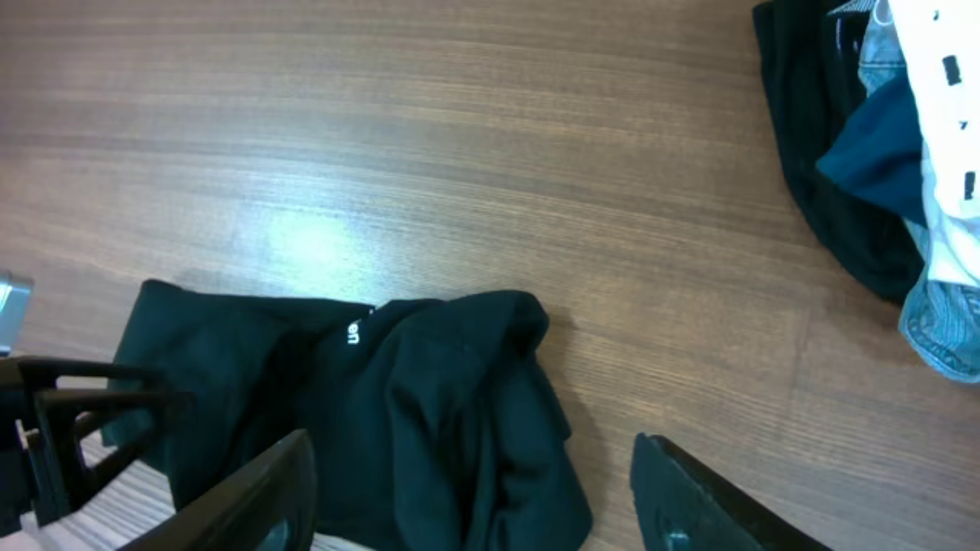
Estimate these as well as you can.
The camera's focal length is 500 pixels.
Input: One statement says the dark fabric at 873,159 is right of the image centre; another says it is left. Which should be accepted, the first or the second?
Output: The first.
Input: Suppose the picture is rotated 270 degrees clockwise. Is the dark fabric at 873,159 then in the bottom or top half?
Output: Top.
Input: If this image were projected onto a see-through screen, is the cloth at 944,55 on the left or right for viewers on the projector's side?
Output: Right.
